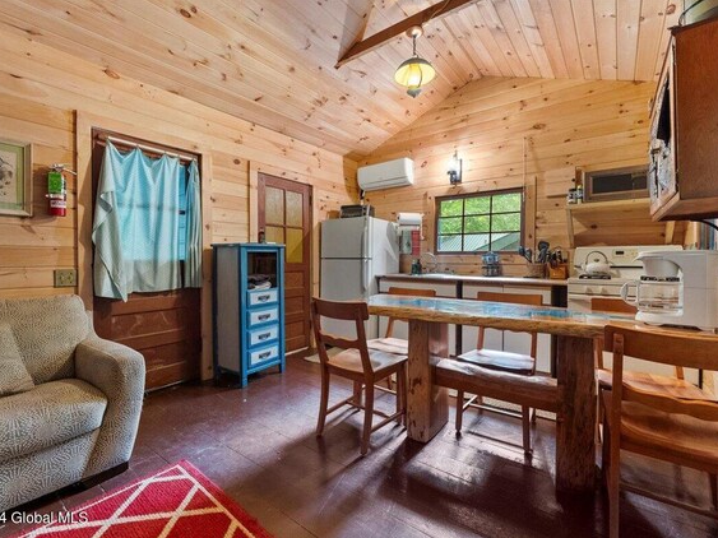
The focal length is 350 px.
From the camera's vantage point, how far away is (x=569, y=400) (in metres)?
1.64

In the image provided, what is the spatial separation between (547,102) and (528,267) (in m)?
1.73

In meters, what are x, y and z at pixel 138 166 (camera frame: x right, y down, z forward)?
(-1.73, -0.81, 2.78)

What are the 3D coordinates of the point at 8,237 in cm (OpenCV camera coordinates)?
(-220, -20, 225)

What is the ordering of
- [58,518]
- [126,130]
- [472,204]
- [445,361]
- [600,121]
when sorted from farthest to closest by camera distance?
[472,204], [600,121], [126,130], [445,361], [58,518]

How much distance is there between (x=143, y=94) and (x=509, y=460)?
364 cm

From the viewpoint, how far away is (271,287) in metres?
3.35

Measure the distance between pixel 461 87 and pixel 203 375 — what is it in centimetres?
426

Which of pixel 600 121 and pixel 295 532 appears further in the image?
pixel 600 121

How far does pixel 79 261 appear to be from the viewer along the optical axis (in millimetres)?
2522

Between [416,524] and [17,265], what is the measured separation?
9.13 ft

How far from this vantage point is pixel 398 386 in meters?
2.27

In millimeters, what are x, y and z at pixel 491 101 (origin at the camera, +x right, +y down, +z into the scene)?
(1526, -1922, 3955)

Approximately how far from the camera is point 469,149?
4107 mm

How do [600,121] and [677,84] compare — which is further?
[600,121]

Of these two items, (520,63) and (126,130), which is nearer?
(126,130)

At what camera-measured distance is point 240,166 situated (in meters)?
3.51

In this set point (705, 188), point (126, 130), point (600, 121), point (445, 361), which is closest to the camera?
point (705, 188)

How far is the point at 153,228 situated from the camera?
2886 mm

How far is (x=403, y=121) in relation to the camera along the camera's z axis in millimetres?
4486

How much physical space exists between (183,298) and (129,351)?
1.24m

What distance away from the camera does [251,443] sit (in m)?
2.12

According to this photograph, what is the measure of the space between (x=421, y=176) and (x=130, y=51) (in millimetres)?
3145
